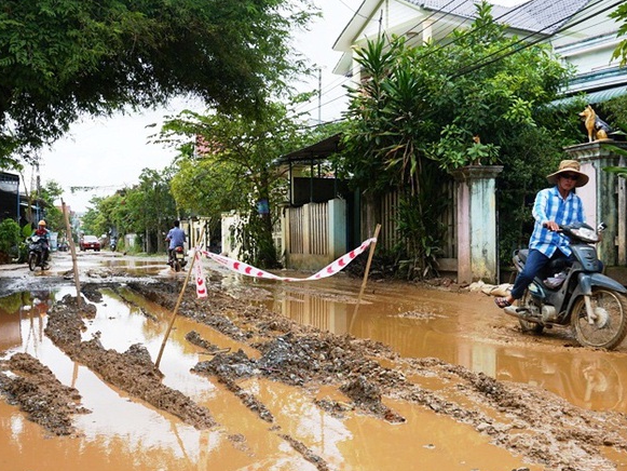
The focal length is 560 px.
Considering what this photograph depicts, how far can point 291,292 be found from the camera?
11.2 metres

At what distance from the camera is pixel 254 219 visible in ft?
59.0

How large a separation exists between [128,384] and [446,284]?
25.3 ft

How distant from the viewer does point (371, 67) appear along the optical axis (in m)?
11.9

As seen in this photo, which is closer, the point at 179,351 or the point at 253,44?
the point at 179,351

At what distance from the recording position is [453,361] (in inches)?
196

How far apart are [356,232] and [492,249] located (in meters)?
5.69

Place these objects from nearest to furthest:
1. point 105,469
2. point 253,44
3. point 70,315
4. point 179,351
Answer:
point 105,469 < point 179,351 < point 70,315 < point 253,44

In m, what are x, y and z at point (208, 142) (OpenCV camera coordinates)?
(-3.27, -2.92, 17.62)

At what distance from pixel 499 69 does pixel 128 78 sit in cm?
782

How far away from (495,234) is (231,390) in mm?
7555

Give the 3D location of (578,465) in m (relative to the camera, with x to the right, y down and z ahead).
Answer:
(1.26, 1.09, 2.67)

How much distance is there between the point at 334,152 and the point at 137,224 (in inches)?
1107

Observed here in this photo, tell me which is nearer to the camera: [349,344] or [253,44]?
[349,344]

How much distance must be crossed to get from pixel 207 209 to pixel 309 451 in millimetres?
21254

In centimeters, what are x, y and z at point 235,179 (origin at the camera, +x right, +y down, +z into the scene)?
(-253, -181, 1837)

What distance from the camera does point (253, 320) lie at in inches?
286

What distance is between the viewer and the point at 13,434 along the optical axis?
10.4ft

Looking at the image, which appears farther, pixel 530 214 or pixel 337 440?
pixel 530 214

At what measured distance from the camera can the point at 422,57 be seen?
1200 cm

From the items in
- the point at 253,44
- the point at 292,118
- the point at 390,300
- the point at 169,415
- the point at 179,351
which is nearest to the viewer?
the point at 169,415

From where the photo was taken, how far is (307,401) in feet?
12.3

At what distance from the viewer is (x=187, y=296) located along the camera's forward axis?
9.62m
